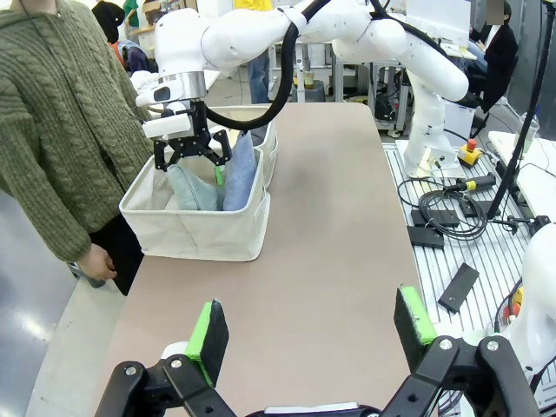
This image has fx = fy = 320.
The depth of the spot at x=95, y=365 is 1.288 m.
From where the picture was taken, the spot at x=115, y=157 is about 0.712 m away.
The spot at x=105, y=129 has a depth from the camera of 0.663 m.
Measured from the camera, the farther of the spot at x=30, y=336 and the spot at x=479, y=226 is the spot at x=30, y=336.
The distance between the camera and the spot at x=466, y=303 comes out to 0.664 m.
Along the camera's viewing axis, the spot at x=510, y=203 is 0.883 m out.
